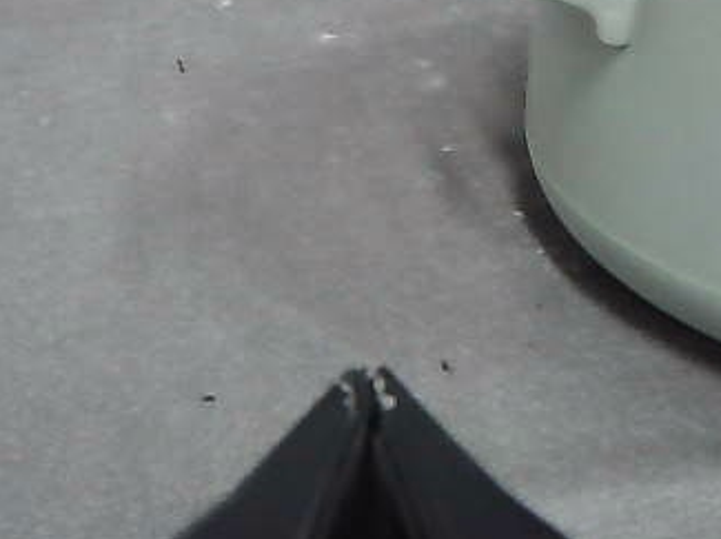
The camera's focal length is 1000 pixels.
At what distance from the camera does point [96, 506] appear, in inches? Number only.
11.1
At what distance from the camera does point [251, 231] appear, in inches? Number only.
15.1
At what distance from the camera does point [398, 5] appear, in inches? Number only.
22.0
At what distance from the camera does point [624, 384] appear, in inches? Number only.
12.0
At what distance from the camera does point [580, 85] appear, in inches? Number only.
11.7
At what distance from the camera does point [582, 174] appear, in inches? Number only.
12.2
